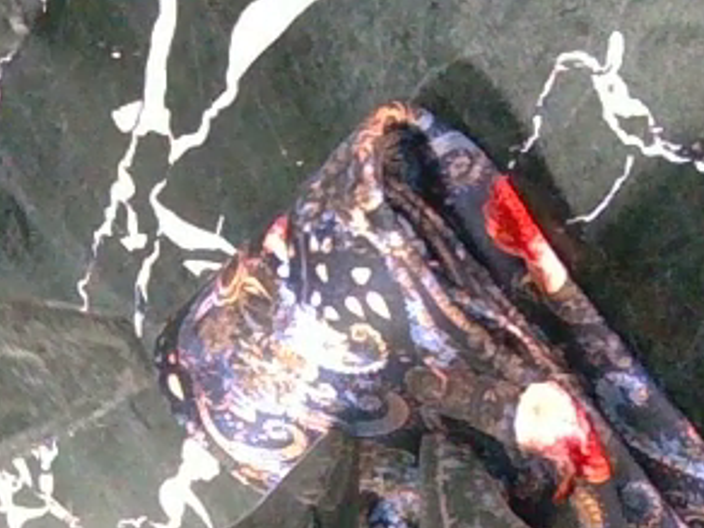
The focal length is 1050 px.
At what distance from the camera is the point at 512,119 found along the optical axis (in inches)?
5.58

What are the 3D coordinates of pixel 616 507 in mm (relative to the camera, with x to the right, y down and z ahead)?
(34, 31, 130)

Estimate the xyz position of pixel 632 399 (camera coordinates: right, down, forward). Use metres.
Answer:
(0.038, 0.018, 0.139)

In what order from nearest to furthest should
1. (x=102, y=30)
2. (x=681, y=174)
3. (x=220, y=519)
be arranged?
1. (x=681, y=174)
2. (x=102, y=30)
3. (x=220, y=519)

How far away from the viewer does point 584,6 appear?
5.14 inches

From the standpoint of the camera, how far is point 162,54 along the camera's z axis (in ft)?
0.578

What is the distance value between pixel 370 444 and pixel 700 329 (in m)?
0.046

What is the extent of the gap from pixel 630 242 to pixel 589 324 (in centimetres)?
1.2

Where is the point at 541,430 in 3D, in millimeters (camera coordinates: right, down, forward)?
(24, 21, 130)

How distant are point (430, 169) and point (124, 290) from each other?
0.281 feet

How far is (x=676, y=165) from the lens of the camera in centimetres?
12.9

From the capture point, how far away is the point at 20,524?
0.844 ft

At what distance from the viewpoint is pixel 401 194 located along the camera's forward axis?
131mm

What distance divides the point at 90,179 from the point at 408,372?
91 millimetres

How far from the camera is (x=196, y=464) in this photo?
207mm

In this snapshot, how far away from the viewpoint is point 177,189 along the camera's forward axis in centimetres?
18.5

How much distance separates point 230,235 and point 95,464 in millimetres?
76

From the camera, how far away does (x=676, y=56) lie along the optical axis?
0.412ft

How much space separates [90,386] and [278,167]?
0.174 feet

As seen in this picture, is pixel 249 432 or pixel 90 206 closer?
pixel 249 432

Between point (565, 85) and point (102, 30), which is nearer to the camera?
point (565, 85)

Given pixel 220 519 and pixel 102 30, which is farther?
pixel 220 519

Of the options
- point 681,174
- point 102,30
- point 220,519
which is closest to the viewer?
point 681,174
